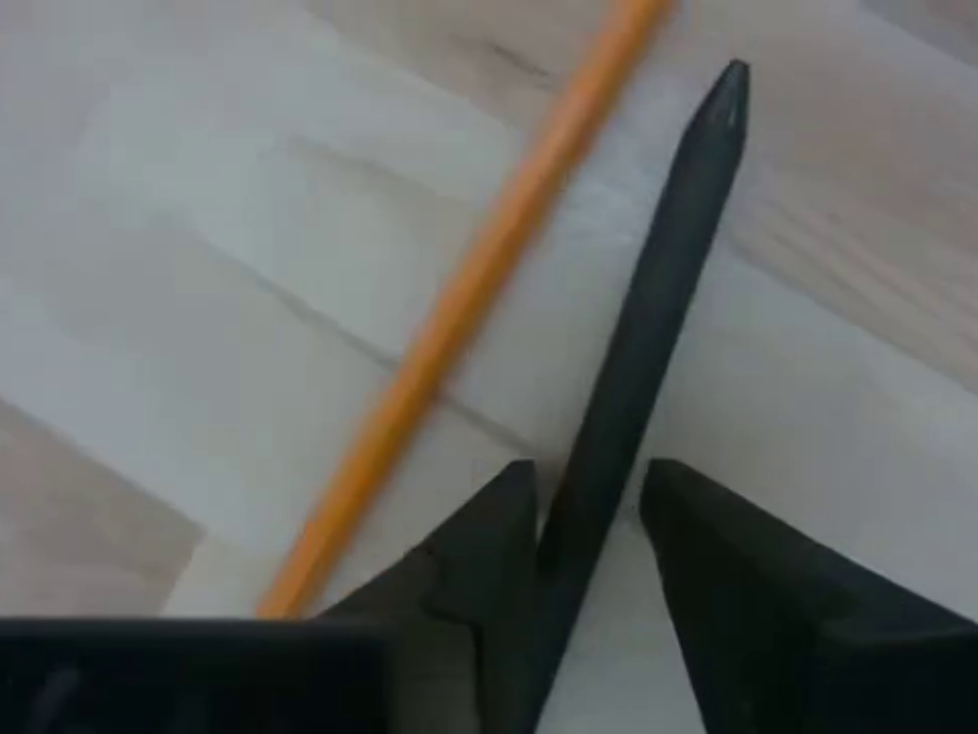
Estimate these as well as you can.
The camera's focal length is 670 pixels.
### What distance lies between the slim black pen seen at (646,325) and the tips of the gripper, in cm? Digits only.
3.0

